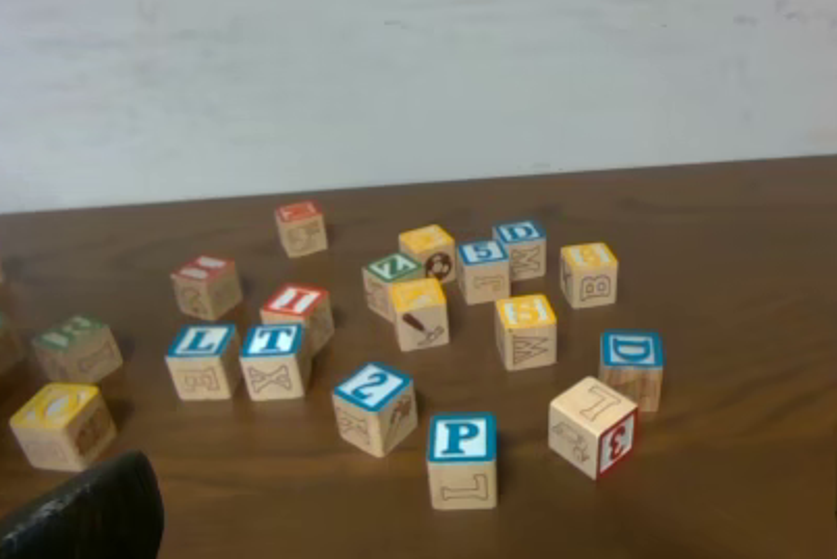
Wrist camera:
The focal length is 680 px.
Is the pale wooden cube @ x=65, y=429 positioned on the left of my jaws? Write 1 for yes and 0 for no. 1
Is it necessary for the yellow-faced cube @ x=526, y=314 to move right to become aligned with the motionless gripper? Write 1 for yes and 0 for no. 0
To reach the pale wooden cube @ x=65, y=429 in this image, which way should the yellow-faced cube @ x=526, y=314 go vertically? Down.
